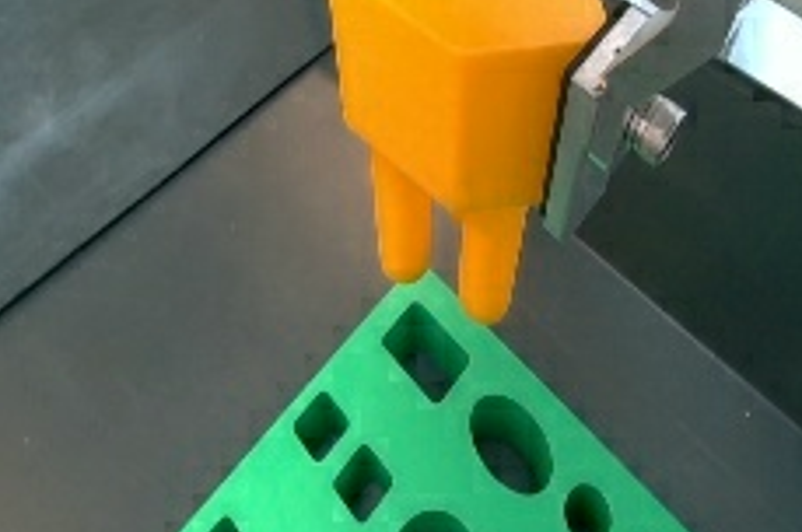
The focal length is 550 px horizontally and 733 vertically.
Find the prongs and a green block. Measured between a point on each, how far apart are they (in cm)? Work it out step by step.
Prongs: pixel (485, 250), depth ≈ 16.2 cm
Green block: pixel (271, 484), depth ≈ 32.1 cm
Difference across the image ≈ 15.8 cm
Depth difference = 32.1 − 16.2 = 15.9 cm
Distance = √(difference across the image² + depth difference²) = √(15.8² + 15.9²) = 22.4 cm
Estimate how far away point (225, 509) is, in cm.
31.4
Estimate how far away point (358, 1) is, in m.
0.124
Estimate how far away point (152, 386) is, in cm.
40.5
